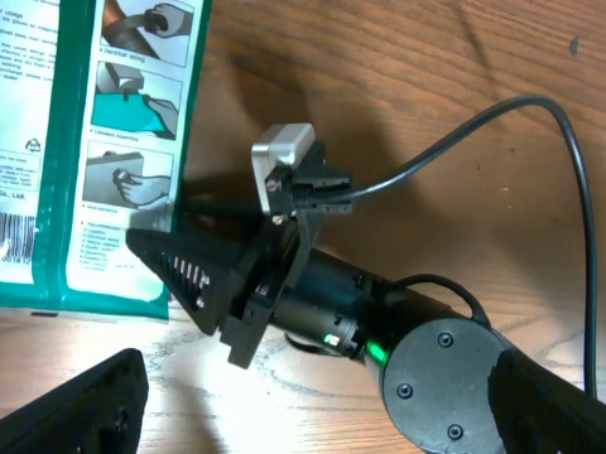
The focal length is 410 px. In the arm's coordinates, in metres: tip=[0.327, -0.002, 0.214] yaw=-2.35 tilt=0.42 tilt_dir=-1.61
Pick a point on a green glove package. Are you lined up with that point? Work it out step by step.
Green glove package: pixel (77, 76)
Where the gripper would land: (218, 221)
Error right in the image ≈ -0.084 m
Error up in the image ≈ 0.097 m
Image right, in the arm's axes = (cos(yaw), sin(yaw)) = (cos(-2.35), sin(-2.35)) = (-0.703, -0.711)
Image up, in the arm's axes = (-sin(yaw), cos(yaw)) = (0.711, -0.703)
Move = error right × image right + error up × image up = -0.084 × (-0.703, -0.711) + 0.097 × (0.711, -0.703) = (0.128, -0.008) m
Goal = tip + move = (0.327, -0.002) + (0.128, -0.008) = (0.455, -0.010) m
Length of the move = √(0.128² + (-0.008)²) = 0.128 m
Lined up (within 0.02 m)? 0.128 ≥ 0.02, so no
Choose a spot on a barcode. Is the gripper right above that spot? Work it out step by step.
Barcode: pixel (1, 231)
Where the gripper would land: (218, 221)
Error right in the image ≈ -0.136 m
Error up in the image ≈ 0.001 m
Image right, in the arm's axes = (cos(yaw), sin(yaw)) = (cos(-2.35), sin(-2.35)) = (-0.703, -0.711)
Image up, in the arm's axes = (-sin(yaw), cos(yaw)) = (0.711, -0.703)
Move = error right × image right + error up × image up = -0.136 × (-0.703, -0.711) + 0.001 × (0.711, -0.703) = (0.096, 0.096) m
Goal = tip + move = (0.327, -0.002) + (0.096, 0.096) = (0.423, 0.094) m
Length of the move = √(0.096² + 0.096²) = 0.136 m
Lined up (within 0.02 m)? 0.136 ≥ 0.02, so no
